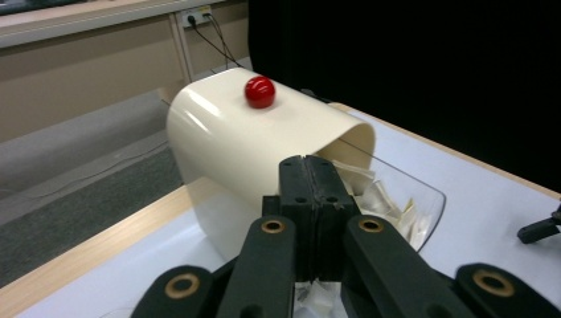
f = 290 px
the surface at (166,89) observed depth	2.00 m
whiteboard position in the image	whiteboard not visible
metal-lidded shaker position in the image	not found
